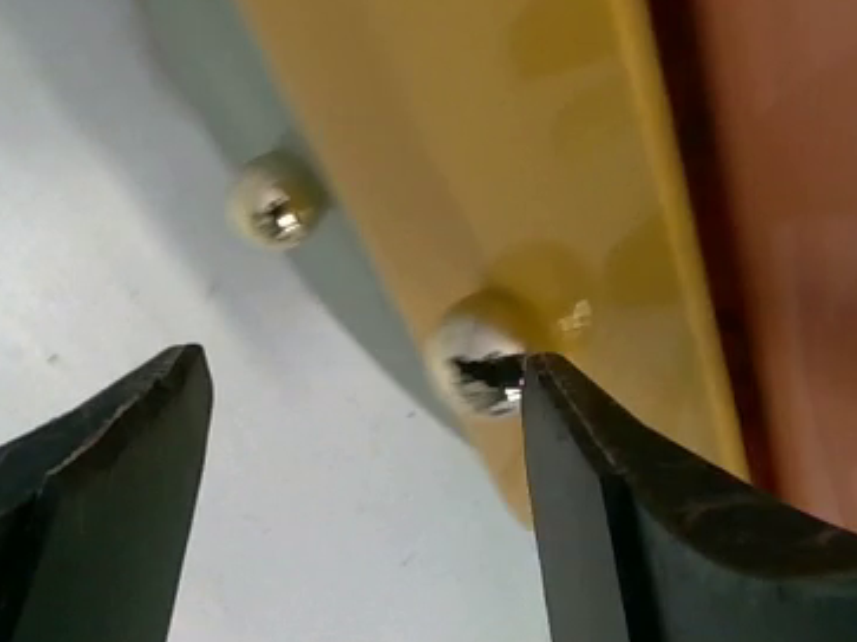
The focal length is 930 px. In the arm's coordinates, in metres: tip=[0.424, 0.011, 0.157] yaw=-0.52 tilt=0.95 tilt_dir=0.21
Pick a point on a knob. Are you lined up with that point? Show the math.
Knob: pixel (485, 348)
Spot straight below the gripper: (8, 220)
Offset right in the picture ≈ 0.017 m
Offset up in the picture ≈ 0.003 m
Picture right, in the arm's axes = (cos(yaw), sin(yaw)) = (cos(-0.52), sin(-0.52)) = (0.868, -0.497)
Picture up, in the arm's axes = (-sin(yaw), cos(yaw)) = (0.497, 0.868)
Move = offset right * picture right + offset up * picture up = 0.017 * (0.868, -0.497) + 0.003 * (0.497, 0.868) = (0.016, -0.006) m
Goal = tip + move = (0.424, 0.011) + (0.016, -0.006) = (0.440, 0.005) m
Distance to move = sqrt(0.016^2 + (-0.006)^2) = 0.017 m
Lined up (within 0.02 m)? 0.017 < 0.02, so yes
